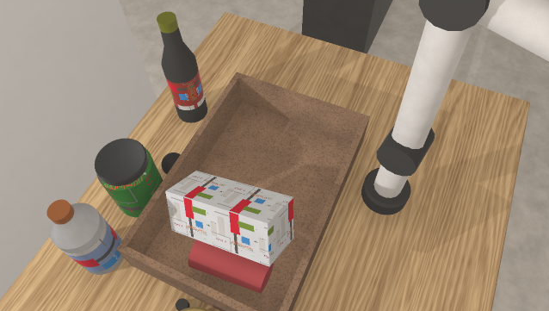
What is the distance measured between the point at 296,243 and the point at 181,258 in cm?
18.5

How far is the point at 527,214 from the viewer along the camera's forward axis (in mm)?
1423

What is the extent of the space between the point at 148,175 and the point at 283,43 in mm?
457

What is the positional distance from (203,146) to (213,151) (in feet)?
0.135

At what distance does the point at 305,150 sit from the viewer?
2.566ft

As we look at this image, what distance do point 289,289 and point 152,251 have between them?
0.797 ft

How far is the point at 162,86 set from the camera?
174.6 cm

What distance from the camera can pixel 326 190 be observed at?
0.737 meters

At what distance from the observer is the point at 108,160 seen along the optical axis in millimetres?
632

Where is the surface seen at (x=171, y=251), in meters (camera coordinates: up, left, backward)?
(-0.156, 0.167, -0.682)

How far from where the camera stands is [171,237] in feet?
2.280

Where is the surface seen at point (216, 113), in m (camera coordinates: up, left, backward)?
(0.075, 0.103, -0.746)

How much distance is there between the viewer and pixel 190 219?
1.976 ft

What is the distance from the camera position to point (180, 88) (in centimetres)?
73.6

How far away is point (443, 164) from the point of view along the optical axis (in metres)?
0.765

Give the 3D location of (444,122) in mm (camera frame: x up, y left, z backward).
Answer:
(63, -323, -814)
